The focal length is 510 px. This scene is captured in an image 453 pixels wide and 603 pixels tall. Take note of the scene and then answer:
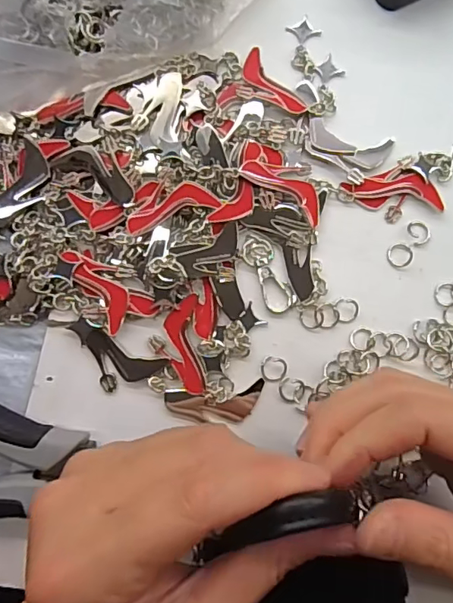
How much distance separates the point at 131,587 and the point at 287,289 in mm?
146

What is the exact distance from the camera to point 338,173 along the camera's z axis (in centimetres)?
25.8

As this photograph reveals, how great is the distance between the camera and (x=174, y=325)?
0.830 feet

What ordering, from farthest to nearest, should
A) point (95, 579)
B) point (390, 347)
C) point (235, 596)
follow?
point (390, 347) > point (235, 596) > point (95, 579)

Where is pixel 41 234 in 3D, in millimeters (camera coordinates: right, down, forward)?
(-89, -34, 259)

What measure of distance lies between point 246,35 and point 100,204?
0.120 meters

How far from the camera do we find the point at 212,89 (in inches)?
10.30

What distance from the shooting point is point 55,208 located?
0.258m

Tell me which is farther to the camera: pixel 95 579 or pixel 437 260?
pixel 437 260

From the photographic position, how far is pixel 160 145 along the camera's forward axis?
25.8cm

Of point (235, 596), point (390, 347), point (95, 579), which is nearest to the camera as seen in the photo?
point (95, 579)

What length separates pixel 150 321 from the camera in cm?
25.9

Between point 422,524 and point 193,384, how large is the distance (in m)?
0.122

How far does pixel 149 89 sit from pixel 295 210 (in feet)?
0.323

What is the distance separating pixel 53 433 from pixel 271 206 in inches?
5.73

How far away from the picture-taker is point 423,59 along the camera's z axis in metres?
0.261

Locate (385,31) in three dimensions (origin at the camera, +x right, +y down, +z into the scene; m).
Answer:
(0.088, -0.150, 0.264)

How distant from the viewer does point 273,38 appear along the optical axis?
26.6 cm

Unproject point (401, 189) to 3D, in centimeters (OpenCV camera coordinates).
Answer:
(9.1, -5.9, 25.5)

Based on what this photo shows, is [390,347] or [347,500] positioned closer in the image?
[347,500]

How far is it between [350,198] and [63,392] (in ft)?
0.560

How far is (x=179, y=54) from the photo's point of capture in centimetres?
26.4
